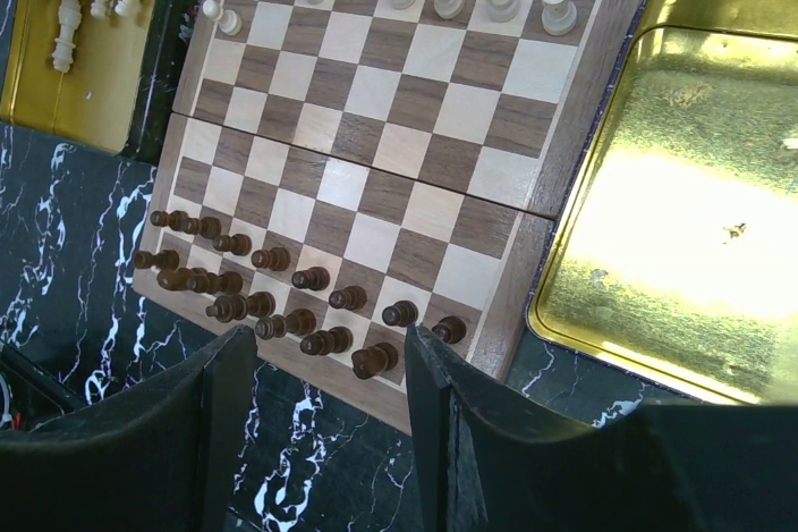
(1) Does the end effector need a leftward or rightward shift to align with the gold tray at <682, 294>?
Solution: right
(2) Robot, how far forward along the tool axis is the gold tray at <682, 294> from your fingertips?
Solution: around 0.068 m
